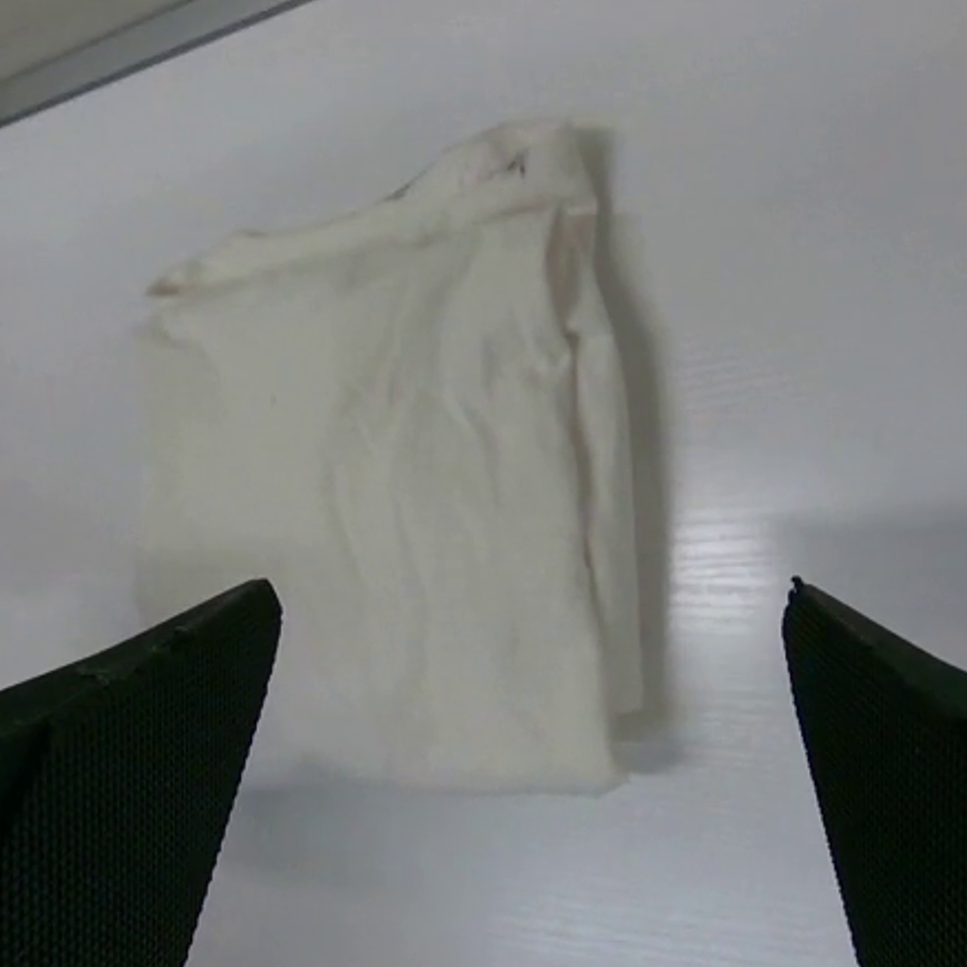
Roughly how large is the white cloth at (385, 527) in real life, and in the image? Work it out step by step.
Real span ≈ 23.8 cm
Endpoints: (371, 209), (397, 781)
Apparent span = √((397 − 371)² + (781 − 209)²) = 573 px
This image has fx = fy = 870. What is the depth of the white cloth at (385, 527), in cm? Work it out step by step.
Depth = focal length × real span / apparent span = 870 × 23.8 / 573 = 36.1 cm
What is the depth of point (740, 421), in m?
0.308
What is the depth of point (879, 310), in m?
0.288
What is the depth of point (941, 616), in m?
0.277
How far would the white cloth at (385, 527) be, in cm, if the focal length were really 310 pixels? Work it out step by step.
Depth = focal length × real span / apparent span = 310 × 23.8 / 573 = 12.9 cm
